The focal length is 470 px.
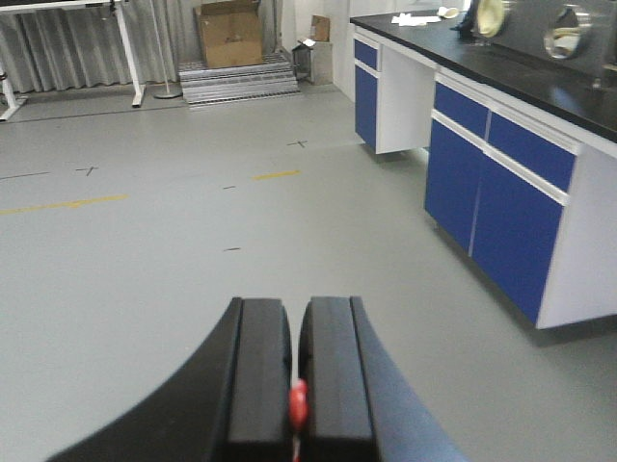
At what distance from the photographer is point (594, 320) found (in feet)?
5.105

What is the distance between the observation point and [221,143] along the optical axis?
307.5 cm

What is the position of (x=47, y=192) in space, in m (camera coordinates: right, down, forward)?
(-1.349, -0.092, 2.587)

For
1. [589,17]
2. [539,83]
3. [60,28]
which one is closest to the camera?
[589,17]

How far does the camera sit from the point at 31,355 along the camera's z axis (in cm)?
154.0

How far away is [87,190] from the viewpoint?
257.5cm

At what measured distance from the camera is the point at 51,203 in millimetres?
2456

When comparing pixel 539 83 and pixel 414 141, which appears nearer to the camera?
pixel 539 83

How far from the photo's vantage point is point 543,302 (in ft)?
4.509

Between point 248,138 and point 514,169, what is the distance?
2031 mm

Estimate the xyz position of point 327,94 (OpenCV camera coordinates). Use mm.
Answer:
(246, -947, 3930)

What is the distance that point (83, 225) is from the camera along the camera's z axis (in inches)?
88.46

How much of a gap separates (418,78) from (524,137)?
3.924ft

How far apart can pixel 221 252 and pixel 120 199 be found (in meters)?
0.789

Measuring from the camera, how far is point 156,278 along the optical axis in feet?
6.099

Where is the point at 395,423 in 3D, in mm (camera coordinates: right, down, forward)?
(16, 35, 78)

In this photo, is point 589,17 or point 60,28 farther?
point 60,28

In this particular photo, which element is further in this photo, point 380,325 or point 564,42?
point 380,325

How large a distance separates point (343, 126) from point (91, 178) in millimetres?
1631

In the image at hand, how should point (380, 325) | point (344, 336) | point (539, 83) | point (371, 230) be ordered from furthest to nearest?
point (371, 230) > point (380, 325) > point (539, 83) > point (344, 336)

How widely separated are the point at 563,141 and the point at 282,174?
1.618 m

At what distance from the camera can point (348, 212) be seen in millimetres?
2233

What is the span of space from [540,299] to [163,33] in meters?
3.933
